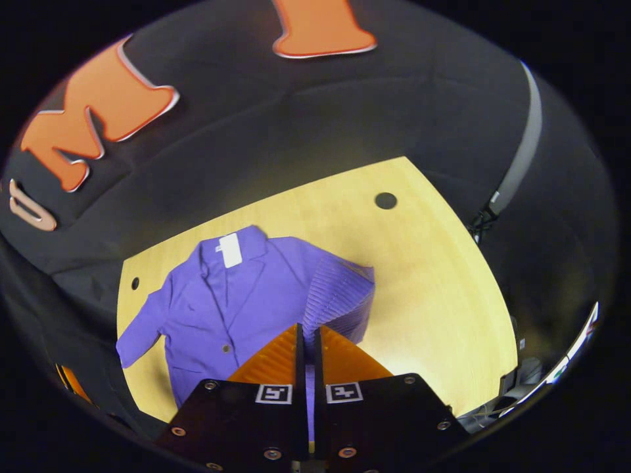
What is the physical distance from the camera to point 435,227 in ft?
1.359

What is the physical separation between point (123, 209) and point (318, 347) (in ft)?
1.848

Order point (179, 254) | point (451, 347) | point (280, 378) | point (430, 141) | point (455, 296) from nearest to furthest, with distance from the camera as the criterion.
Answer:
point (280, 378) < point (451, 347) < point (455, 296) < point (430, 141) < point (179, 254)

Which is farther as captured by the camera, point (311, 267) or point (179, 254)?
point (179, 254)

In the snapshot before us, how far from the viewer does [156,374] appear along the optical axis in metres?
0.330

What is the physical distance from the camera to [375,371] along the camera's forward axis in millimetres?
77

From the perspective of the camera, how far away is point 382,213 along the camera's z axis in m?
0.467

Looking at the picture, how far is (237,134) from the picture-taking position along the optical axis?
32.5cm

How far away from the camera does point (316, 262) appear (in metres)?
0.432

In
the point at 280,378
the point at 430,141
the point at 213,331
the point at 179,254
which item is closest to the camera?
the point at 280,378

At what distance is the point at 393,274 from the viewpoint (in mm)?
381

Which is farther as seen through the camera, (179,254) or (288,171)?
(179,254)

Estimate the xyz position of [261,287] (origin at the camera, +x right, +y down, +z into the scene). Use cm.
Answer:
(-11.3, 12.1, 42.2)

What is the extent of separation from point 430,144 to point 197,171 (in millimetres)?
583

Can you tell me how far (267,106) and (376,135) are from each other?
0.872ft

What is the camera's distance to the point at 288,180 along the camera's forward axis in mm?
522

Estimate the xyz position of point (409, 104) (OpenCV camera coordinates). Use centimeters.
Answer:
(21.0, -32.4, 33.9)

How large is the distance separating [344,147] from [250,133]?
220mm

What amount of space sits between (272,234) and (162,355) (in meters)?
0.487

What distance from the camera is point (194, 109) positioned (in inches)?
9.26

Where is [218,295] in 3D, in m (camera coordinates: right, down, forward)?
(-0.218, 0.152, 0.427)

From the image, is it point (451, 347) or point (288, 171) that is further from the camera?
point (288, 171)

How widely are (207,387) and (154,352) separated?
1.921 ft
